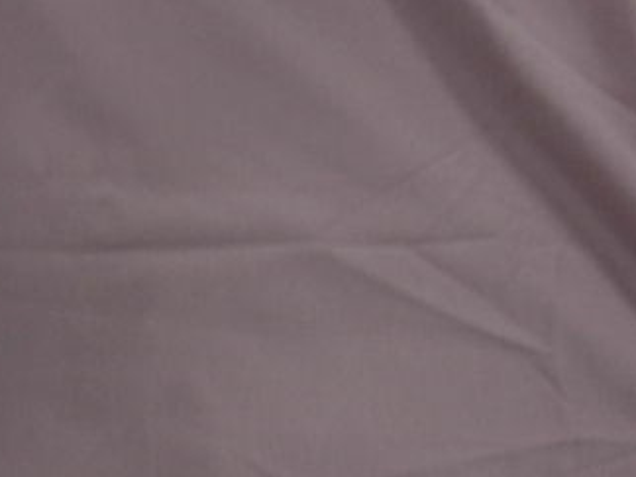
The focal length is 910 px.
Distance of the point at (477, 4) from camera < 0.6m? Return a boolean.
true

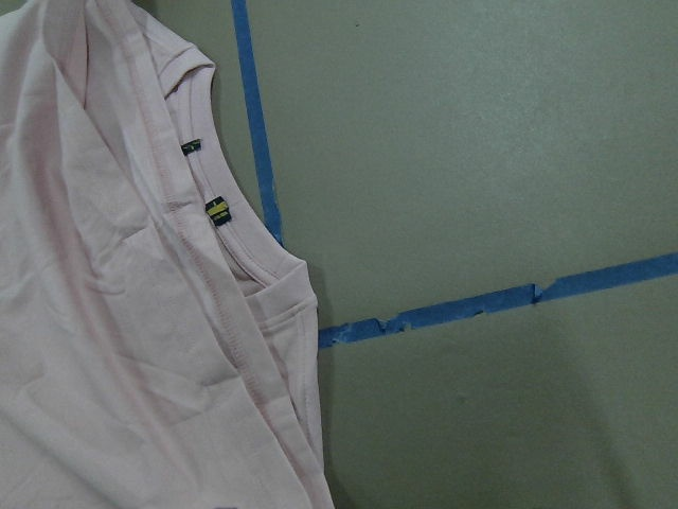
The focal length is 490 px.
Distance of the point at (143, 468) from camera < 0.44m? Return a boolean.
true

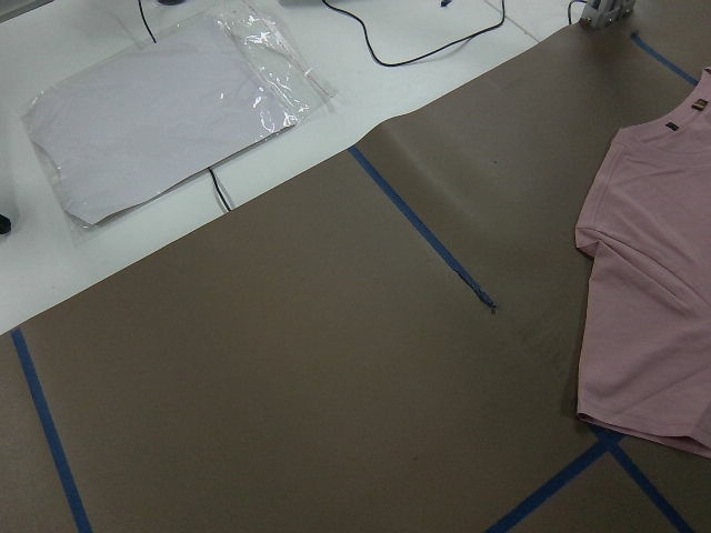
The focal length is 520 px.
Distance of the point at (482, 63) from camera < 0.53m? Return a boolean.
false

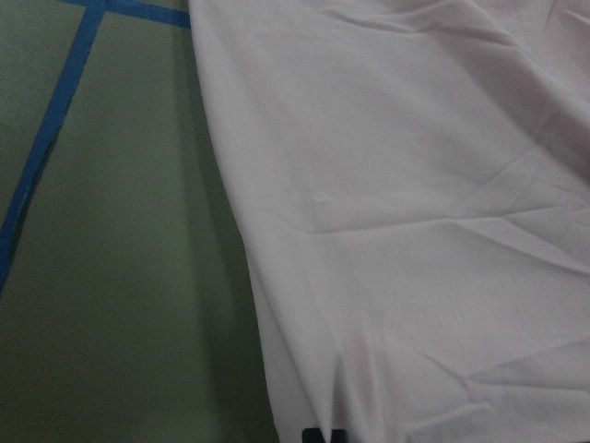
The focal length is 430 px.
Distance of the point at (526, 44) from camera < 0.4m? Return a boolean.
true

